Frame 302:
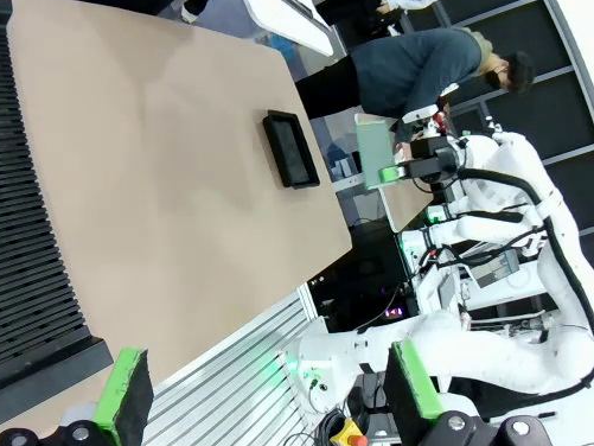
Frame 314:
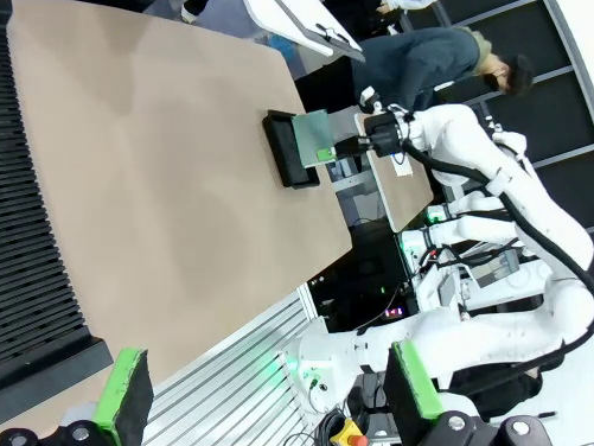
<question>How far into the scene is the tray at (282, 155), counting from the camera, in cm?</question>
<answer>about 94.4 cm</answer>
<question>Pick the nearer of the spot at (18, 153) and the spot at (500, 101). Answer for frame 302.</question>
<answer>the spot at (18, 153)</answer>
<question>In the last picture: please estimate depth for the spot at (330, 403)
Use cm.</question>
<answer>about 104.5 cm</answer>
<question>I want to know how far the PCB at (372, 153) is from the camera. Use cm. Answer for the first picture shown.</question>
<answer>about 81.5 cm</answer>
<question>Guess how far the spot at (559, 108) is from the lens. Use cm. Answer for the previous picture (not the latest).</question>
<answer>about 389.7 cm</answer>
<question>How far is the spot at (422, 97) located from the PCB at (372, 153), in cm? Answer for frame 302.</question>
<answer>about 111.4 cm</answer>
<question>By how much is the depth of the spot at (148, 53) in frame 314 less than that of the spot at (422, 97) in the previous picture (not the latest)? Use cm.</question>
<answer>108.2 cm</answer>
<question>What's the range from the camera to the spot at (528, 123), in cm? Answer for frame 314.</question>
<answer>about 411.0 cm</answer>
